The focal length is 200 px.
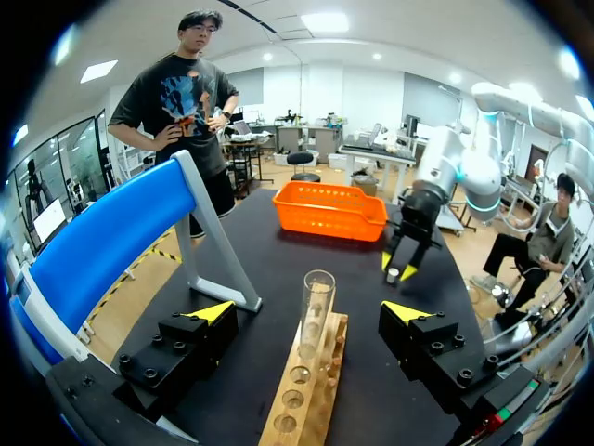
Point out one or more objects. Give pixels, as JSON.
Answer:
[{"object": "wooden rack", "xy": [306, 409]}, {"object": "glass tube", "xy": [316, 293]}]

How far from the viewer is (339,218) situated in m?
0.469

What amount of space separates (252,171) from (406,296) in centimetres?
335.8

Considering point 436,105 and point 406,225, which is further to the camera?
point 436,105

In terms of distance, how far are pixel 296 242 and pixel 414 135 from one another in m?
5.068

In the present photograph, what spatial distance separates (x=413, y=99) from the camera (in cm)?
364.6

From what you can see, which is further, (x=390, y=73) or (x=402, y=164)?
(x=390, y=73)

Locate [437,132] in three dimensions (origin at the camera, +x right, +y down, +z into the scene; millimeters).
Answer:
(312, -239, 348)

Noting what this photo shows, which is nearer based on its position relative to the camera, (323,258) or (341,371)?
(341,371)

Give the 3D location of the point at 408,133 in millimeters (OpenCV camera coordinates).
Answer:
(2577, -2497, 4028)

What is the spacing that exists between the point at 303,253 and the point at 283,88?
5.495m

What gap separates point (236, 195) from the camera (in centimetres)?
244.1

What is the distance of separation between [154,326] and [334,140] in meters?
3.884

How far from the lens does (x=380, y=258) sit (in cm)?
44.5

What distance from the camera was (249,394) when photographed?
0.201m

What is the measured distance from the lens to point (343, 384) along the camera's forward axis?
0.721 feet

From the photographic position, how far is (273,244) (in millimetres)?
482

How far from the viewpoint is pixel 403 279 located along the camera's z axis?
35.3cm
